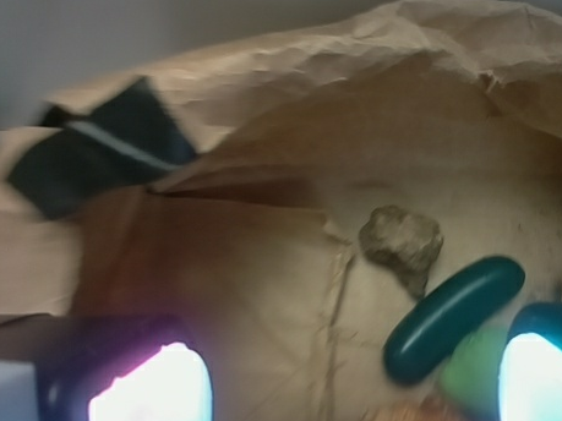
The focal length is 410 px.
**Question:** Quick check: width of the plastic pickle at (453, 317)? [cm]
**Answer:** 2.2 cm

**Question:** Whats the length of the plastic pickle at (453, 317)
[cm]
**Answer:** 7.2 cm

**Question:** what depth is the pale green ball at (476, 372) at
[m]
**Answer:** 0.155 m

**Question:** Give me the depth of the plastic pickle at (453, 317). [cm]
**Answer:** 16.5 cm

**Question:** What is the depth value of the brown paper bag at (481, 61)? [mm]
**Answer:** 117 mm

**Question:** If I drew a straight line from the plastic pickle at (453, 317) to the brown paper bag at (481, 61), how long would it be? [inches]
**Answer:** 4.0 in

